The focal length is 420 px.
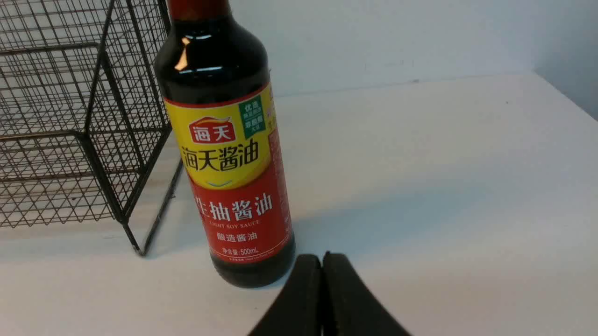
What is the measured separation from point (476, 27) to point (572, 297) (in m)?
0.380

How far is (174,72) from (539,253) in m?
0.291

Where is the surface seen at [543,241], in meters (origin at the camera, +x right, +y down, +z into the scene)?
(0.185, 0.052, 0.334)

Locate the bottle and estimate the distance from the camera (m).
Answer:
(228, 164), 0.243 m

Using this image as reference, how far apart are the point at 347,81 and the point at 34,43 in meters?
0.394

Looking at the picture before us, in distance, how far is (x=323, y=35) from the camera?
54.6cm

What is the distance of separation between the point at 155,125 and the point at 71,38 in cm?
15.5

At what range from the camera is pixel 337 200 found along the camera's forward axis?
0.397m

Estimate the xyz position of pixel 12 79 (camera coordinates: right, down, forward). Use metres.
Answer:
(-0.384, -0.125, 0.552)

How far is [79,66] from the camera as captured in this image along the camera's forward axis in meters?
0.541

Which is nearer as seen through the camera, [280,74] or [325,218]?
[325,218]

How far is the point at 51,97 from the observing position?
56.8 centimetres

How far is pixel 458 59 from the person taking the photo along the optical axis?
1.895ft

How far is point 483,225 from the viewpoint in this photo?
0.354 m

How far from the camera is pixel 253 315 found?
0.304m

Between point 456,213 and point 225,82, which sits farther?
point 456,213

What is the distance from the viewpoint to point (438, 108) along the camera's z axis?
0.520 metres

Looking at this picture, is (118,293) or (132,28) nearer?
(118,293)
